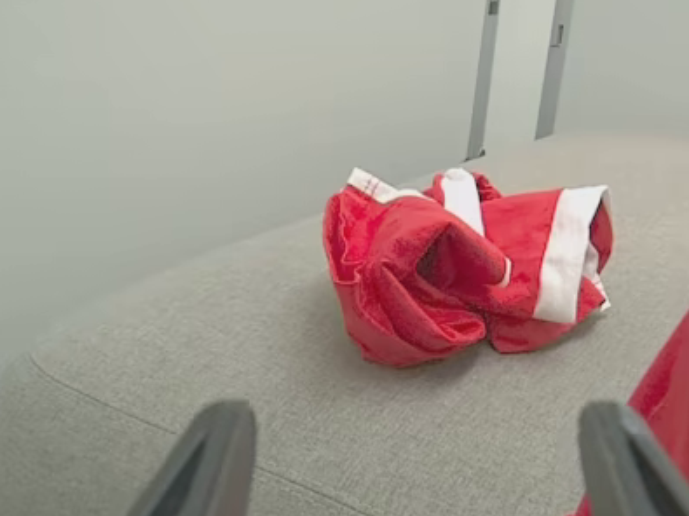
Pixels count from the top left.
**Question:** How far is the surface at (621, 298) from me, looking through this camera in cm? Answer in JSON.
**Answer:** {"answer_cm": 51.6}

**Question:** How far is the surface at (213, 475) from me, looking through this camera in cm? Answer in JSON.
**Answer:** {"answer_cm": 9.0}

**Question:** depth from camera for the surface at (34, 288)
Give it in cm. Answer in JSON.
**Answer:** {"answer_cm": 83.3}

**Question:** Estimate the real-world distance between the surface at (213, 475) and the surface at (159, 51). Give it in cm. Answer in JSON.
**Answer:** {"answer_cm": 85.6}

